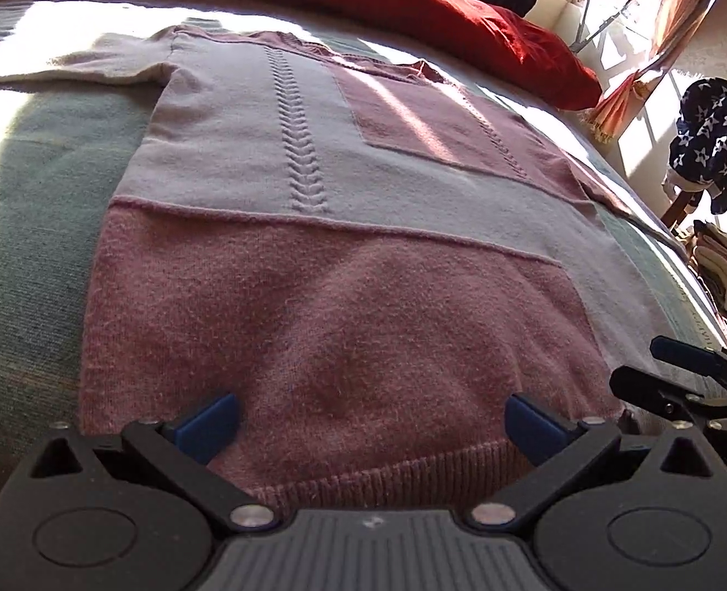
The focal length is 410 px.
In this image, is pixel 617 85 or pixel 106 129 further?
pixel 617 85

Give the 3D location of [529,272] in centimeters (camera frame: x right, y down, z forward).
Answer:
(11.1, -1.6, 26.1)

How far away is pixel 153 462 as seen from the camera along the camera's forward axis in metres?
0.07

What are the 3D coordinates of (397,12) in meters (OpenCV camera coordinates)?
(0.064, -0.557, 0.669)

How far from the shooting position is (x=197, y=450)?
0.10 meters

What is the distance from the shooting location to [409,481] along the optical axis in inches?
5.92

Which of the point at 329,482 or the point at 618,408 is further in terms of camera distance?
the point at 618,408

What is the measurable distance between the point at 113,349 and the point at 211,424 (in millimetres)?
48

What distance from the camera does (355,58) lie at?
46.6cm

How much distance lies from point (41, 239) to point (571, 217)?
1.371 ft

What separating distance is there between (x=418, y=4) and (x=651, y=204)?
4.720 ft

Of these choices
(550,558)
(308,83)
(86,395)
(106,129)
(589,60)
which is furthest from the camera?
(589,60)

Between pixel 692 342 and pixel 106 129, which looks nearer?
pixel 106 129

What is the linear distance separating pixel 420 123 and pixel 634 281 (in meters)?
0.26

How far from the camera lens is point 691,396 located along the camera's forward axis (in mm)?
143

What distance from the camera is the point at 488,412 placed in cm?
18.0

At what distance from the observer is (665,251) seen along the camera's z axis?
506 millimetres

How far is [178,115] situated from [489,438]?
261mm

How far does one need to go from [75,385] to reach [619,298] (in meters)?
0.38

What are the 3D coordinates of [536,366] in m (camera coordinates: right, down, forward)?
(0.094, 0.039, 0.207)

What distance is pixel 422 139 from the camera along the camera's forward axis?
1.093 feet

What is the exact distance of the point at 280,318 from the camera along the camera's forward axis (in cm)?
16.9

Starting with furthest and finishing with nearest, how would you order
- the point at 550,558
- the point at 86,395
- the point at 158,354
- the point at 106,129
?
1. the point at 106,129
2. the point at 158,354
3. the point at 86,395
4. the point at 550,558
